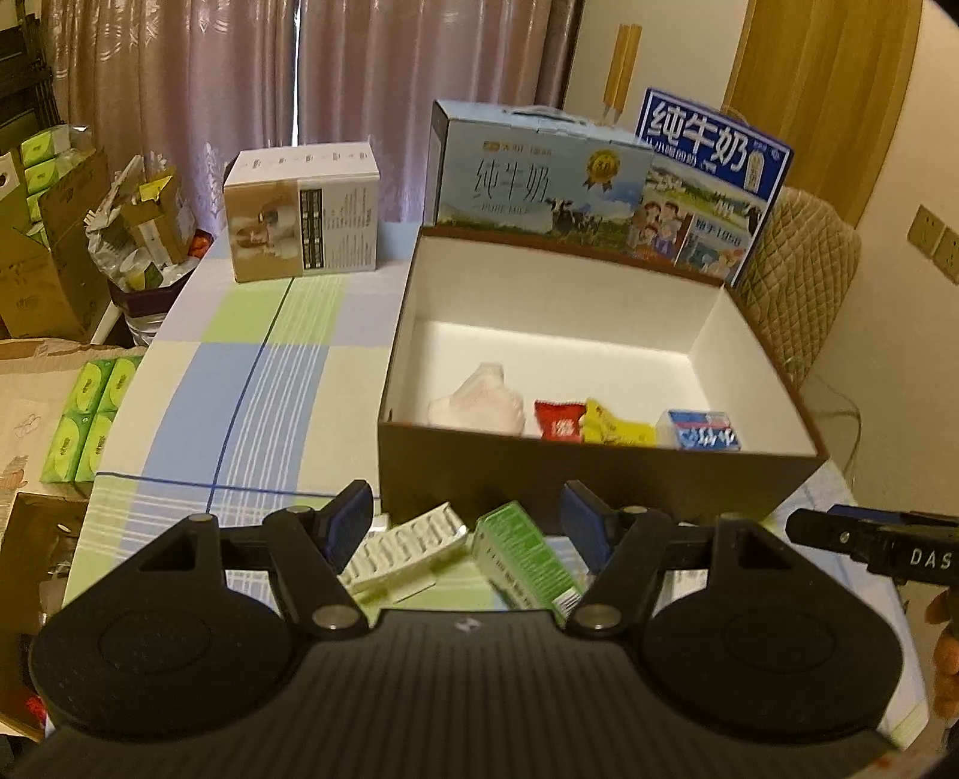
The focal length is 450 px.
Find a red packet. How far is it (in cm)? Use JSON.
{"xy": [559, 420], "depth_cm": 38.6}
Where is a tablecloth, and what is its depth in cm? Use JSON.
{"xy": [240, 384], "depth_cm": 39.4}
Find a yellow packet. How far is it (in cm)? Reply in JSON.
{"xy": [615, 426], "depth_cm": 41.0}
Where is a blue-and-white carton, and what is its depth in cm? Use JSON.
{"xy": [702, 431], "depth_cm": 38.8}
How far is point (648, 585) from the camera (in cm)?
6.8
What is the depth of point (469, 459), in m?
0.26
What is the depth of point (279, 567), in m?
0.07
